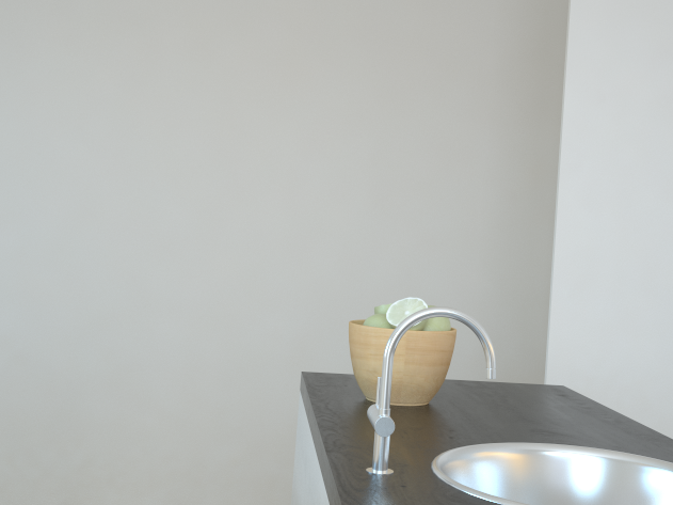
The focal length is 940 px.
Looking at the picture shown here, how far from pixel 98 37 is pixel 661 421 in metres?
2.86

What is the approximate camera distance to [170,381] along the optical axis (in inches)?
169

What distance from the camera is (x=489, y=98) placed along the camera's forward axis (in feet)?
14.4

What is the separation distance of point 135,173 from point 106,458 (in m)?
1.26

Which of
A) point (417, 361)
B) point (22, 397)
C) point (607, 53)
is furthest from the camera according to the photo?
point (22, 397)

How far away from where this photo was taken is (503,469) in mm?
1419

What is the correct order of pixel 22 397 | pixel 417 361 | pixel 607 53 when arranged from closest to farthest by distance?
pixel 417 361 < pixel 607 53 < pixel 22 397

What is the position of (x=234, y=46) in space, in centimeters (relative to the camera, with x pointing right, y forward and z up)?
(-47, 430, 94)

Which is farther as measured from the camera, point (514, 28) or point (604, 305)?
point (514, 28)

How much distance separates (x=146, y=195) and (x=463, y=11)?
170 centimetres

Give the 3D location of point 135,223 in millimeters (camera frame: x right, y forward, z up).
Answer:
(-890, 4277, 131)

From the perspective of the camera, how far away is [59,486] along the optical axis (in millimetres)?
4272

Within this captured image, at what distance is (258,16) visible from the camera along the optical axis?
14.1ft

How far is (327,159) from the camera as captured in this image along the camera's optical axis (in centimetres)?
434

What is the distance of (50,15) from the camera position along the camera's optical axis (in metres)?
4.23

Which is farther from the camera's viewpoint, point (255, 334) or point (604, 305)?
point (255, 334)

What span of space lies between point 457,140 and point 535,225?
553 millimetres

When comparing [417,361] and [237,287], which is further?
[237,287]

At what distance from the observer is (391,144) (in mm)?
4362

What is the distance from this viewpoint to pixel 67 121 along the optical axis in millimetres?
4248

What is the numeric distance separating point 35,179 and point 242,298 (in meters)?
1.04

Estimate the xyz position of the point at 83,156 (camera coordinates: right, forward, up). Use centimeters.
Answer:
(-112, 426, 43)

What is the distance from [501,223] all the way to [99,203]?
1834 mm
